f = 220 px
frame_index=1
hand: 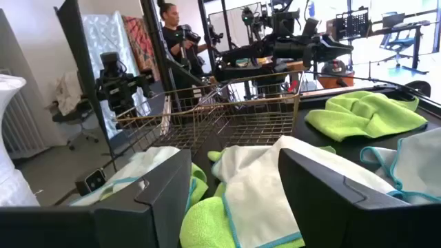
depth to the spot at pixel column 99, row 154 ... 125 inches
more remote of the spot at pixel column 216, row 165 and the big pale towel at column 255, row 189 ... The spot at pixel column 216, row 165
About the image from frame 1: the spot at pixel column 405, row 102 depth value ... 22 inches
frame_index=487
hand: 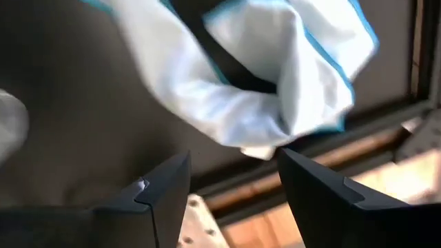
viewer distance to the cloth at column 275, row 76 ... 8 inches
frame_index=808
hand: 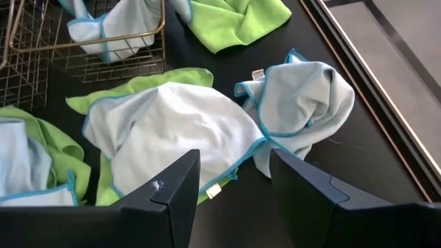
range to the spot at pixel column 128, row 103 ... 14 inches
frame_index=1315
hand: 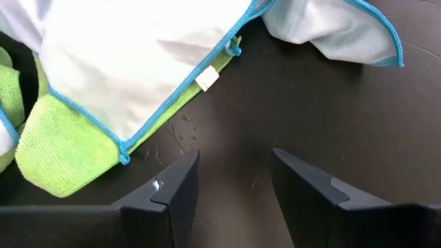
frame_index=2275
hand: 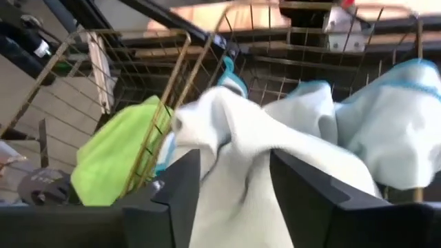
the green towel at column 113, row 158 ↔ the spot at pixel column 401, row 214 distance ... 13 inches
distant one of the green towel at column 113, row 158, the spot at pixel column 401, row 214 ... The green towel at column 113, row 158
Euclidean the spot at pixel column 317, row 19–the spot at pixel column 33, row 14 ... 17 inches
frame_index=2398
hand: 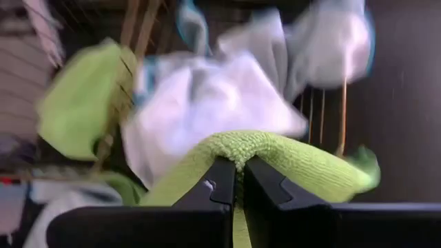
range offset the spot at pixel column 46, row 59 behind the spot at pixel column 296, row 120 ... 7 inches
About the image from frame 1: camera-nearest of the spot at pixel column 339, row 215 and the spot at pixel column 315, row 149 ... The spot at pixel column 339, row 215
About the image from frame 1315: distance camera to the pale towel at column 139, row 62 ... 8 inches
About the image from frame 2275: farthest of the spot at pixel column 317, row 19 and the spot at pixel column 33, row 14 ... The spot at pixel column 33, row 14
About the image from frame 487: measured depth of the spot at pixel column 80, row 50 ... 7 inches
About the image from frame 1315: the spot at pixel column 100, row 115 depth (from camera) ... 9 inches
